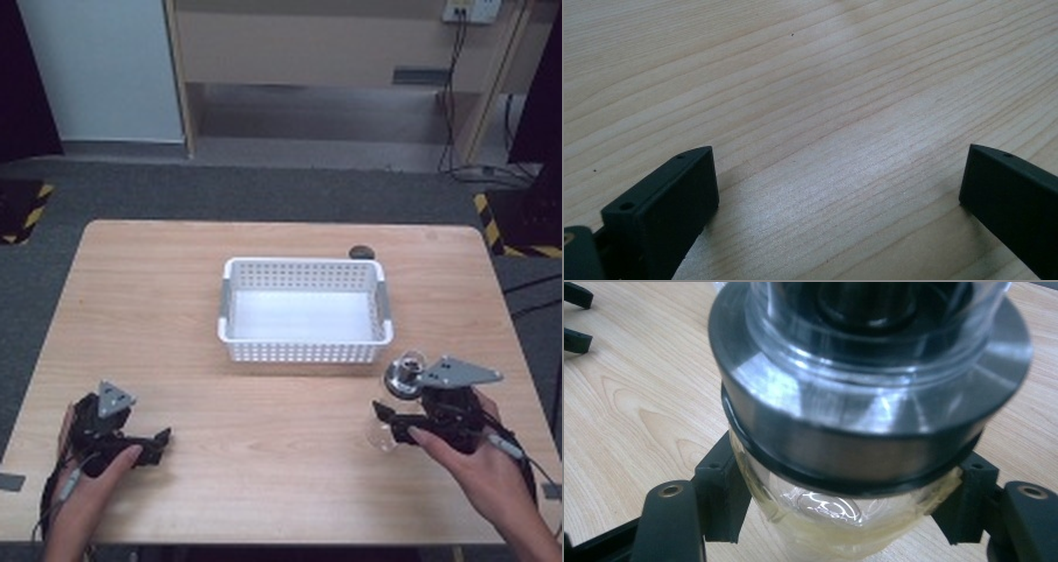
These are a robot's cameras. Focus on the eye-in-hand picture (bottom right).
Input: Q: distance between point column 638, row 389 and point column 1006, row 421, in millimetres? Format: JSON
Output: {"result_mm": 354}
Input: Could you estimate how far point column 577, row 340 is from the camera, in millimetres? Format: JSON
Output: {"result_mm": 267}
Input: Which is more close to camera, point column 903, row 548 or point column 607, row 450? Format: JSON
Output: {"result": "point column 903, row 548"}
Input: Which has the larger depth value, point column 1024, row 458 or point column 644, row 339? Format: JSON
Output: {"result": "point column 644, row 339"}
